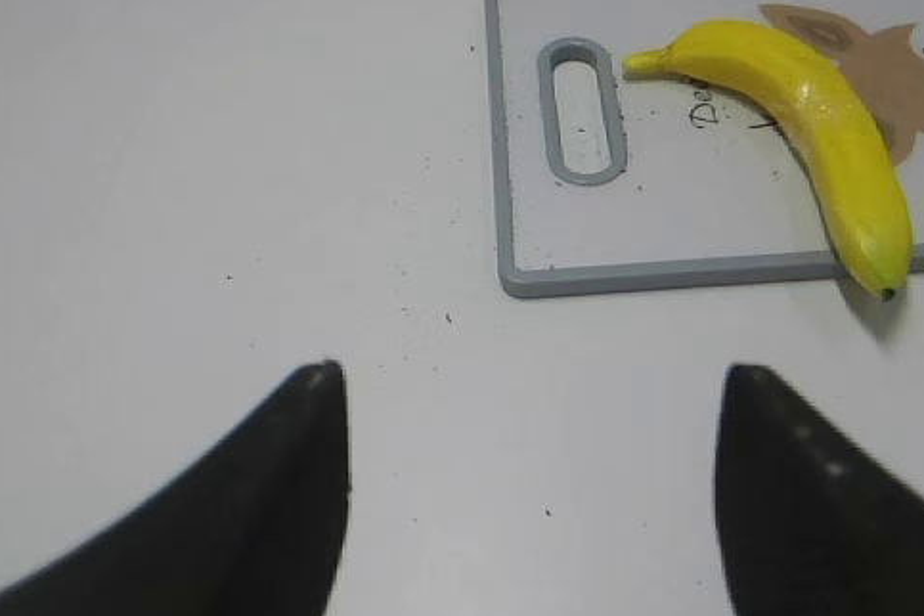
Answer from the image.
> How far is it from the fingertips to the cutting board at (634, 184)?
About 348 mm from the cutting board.
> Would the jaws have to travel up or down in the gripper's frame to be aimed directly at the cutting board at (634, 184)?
Go down.
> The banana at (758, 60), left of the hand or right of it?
Right, judging by the image.
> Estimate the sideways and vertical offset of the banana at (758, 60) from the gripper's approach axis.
Move the gripper 118 mm to the right and 35 mm down.
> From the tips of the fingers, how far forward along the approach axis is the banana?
Estimated 366 mm.
